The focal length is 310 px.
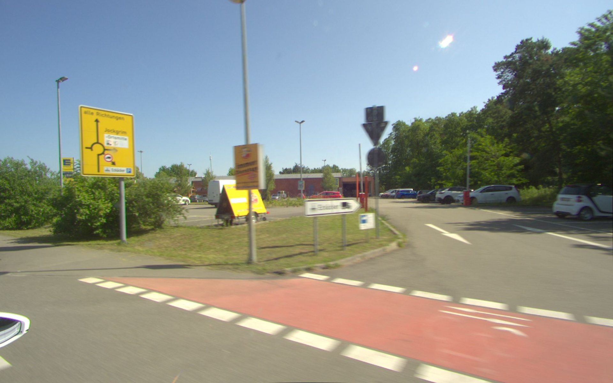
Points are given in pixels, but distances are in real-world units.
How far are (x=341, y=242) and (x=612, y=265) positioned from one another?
5994mm

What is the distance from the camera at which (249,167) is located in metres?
7.20

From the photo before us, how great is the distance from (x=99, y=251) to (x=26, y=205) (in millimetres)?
13510

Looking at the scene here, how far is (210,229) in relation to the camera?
496 inches

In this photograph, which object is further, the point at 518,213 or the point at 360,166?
the point at 360,166

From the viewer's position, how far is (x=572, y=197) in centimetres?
1382

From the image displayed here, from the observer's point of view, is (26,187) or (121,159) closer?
(121,159)

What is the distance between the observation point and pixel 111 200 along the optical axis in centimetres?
1271

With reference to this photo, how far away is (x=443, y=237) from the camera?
1021cm

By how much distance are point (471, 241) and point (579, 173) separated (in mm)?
20473

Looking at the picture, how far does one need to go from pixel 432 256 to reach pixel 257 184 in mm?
4422

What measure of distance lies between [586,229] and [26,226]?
26.9 metres

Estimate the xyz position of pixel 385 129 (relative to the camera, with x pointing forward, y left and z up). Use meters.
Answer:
(9.38, -2.34, 1.95)

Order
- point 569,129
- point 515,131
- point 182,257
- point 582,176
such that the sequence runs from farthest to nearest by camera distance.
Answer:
point 515,131 > point 582,176 > point 569,129 > point 182,257

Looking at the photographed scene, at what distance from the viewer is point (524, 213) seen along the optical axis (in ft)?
57.3

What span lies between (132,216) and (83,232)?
186cm

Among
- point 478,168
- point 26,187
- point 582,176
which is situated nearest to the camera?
point 26,187

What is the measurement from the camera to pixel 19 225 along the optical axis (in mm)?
17938

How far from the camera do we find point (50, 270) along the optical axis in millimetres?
6662

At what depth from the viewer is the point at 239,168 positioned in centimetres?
731

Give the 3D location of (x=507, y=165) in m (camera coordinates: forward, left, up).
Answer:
(32.20, -20.59, 3.12)

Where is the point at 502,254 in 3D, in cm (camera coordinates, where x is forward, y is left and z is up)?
(772, -482, -135)
